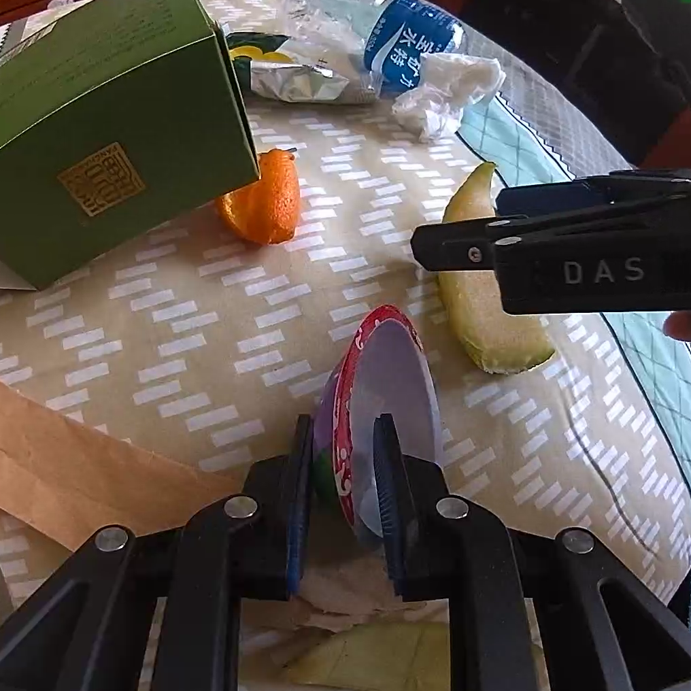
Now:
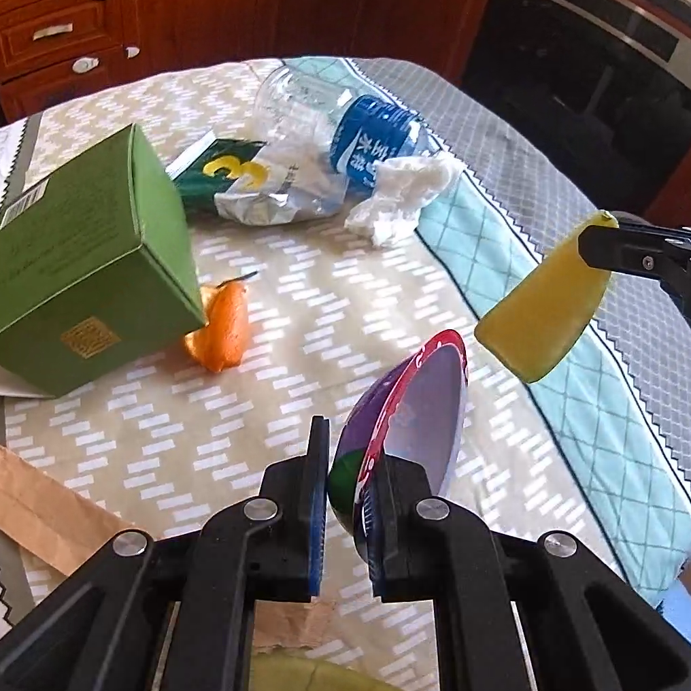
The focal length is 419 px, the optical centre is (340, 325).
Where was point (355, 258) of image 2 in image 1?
[401, 148]
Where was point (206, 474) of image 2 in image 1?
[253, 378]
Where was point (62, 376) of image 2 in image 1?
[51, 251]
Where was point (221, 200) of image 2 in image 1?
[256, 70]
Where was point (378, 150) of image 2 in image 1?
[423, 45]
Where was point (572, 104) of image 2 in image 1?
[563, 62]
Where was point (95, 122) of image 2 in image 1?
hidden
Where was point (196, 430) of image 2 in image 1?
[235, 320]
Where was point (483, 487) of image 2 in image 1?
[569, 393]
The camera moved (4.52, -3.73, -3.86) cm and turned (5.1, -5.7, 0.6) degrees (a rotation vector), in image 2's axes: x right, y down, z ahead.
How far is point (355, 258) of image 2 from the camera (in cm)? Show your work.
Same point in image 1: (401, 148)
Lens distortion: too large to triangulate
Depth ≈ 25.7 cm
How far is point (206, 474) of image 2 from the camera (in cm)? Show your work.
Same point in image 1: (253, 378)
Lens distortion: too large to triangulate
Depth ≈ 17.1 cm
